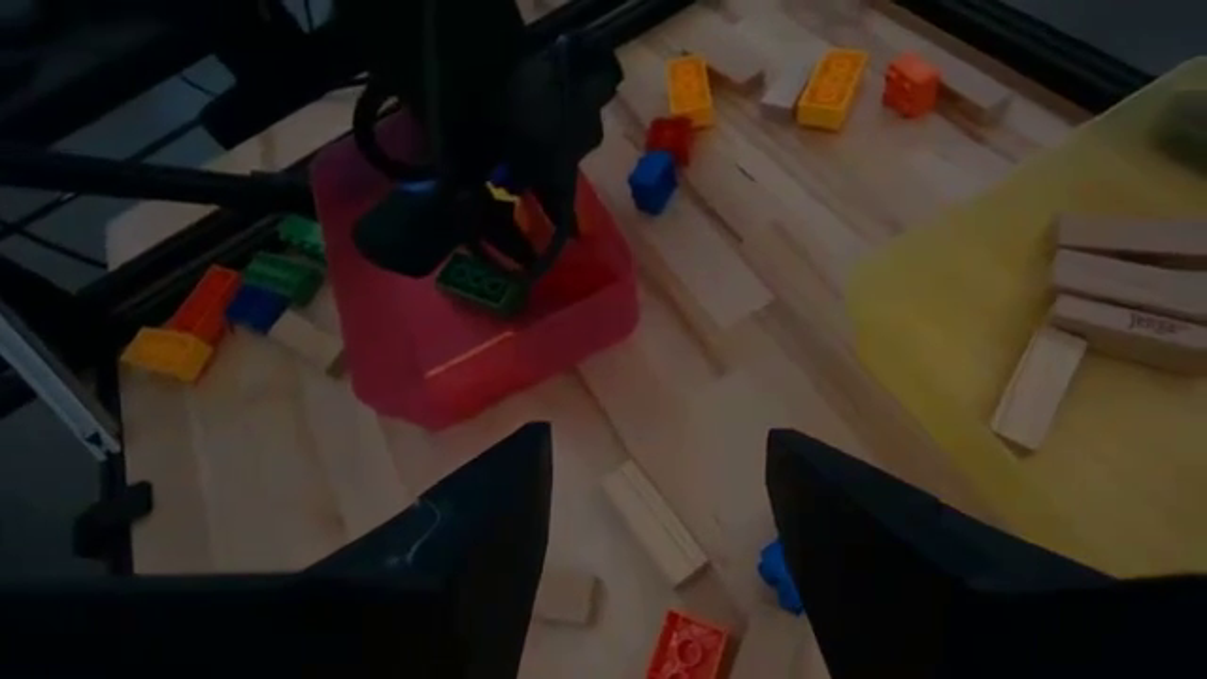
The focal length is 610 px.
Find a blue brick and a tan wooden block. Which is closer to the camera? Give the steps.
Blue brick: pixel (651, 180), depth ≈ 43.4 cm
Tan wooden block: pixel (1162, 291), depth ≈ 31.4 cm
Depths: 31.4 < 43.4
Answer: tan wooden block
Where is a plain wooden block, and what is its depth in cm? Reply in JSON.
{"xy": [1049, 361], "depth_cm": 32.5}
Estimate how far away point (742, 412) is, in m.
0.369
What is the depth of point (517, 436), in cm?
9.9
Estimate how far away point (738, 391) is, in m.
0.377
